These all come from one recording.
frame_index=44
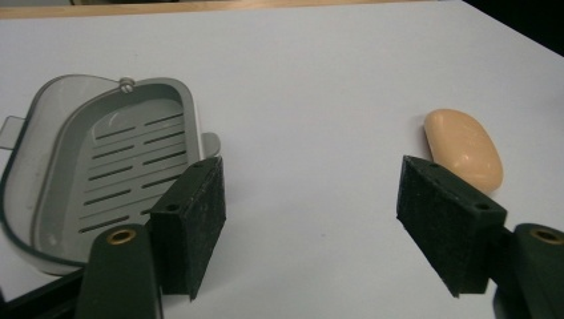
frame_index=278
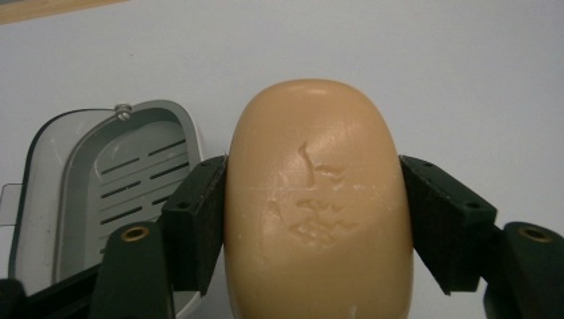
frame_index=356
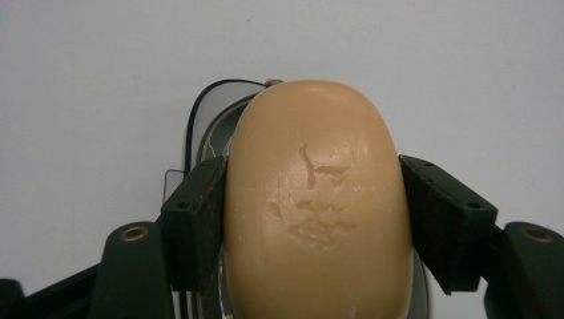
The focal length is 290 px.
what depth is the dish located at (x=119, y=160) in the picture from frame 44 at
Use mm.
169 mm
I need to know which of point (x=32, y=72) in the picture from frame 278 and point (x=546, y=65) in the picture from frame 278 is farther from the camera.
Point (x=546, y=65) in the picture from frame 278
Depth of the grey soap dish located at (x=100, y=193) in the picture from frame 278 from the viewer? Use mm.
169 mm
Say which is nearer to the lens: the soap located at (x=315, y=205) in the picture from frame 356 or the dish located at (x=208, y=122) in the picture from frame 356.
The soap
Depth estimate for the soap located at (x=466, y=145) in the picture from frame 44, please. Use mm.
236 mm
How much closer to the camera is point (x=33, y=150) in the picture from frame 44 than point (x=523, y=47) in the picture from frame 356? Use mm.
100 mm
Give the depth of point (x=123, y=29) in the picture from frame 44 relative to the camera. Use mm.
315 mm
